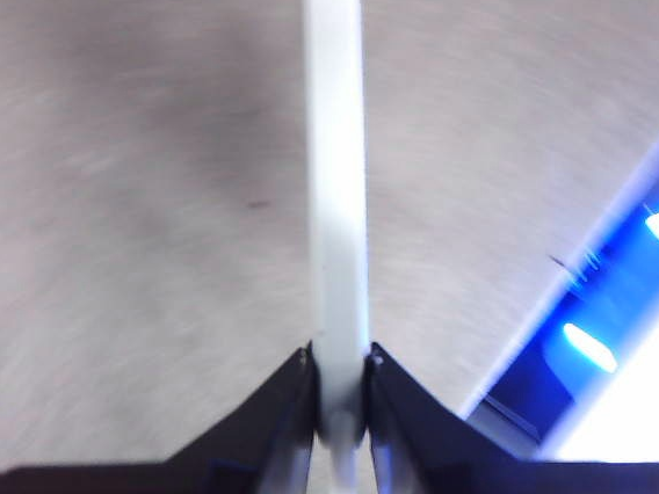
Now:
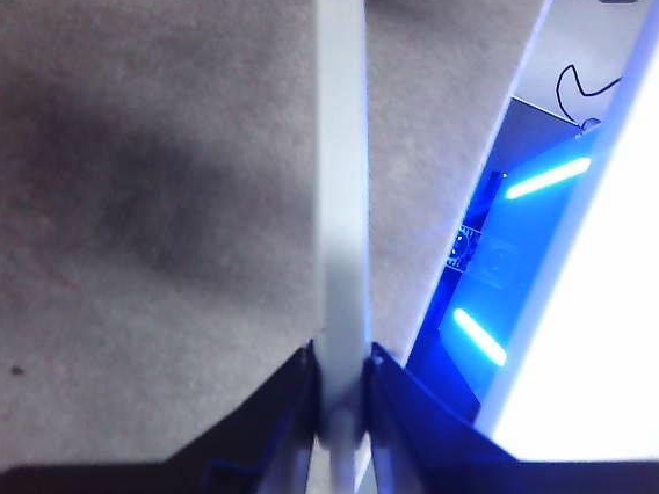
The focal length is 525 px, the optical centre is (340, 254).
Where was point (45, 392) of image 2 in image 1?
[271, 227]
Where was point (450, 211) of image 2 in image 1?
[646, 151]
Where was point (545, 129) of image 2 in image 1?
out of view
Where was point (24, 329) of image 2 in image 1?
[268, 174]
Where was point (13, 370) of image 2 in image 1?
[252, 204]
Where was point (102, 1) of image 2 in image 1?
out of view
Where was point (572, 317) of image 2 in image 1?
out of view
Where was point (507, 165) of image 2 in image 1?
[654, 201]
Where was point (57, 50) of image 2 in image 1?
out of view
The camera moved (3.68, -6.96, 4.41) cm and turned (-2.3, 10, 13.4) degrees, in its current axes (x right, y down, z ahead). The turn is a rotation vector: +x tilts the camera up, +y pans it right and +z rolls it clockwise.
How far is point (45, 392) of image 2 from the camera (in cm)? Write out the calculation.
In image 1: (271, 227)
Lens distortion: small
Without the rotation = (271, 227) rotated by (2.3, -10, -13.4) degrees = (168, 233)
Disparity in y = 233 − 392 = -159 px
Pixels from centre = 233 − 254 = -21 px
Depth = (focal length × move down − pixels from centre × move ahead) / disparity = (525 × (-6.96) − (-21) × 4.41) / (-159) = (-3654 − (-92.61)) / (-159) = -3561.39 / (-159) = 22.4 cm
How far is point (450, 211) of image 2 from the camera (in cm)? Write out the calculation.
In image 1: (646, 151)
Lens distortion: small
Without the rotation = (646, 151) rotated by (2.3, -10, -13.4) degrees = (505, 84)
Disparity in y = 84 − 211 = -127 px
Pixels from centre = 84 − 254 = -170 px
Depth = (focal length × move down − pixels from centre × move ahead) / disparity = (525 × (-6.96) − (-170) × 4.41) / (-127) = (-3654 − (-749.7)) / (-127) = -2904.3 / (-127) = 22.9 cm
